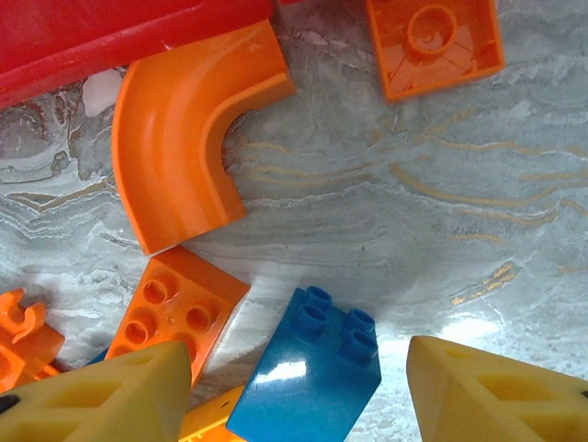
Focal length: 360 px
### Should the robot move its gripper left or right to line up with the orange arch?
Left.

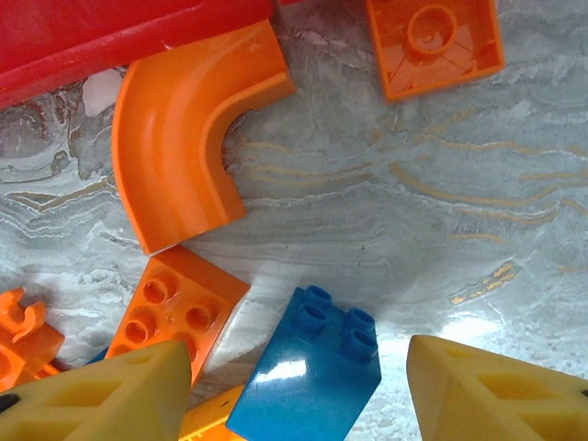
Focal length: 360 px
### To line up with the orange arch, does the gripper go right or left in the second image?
Left.

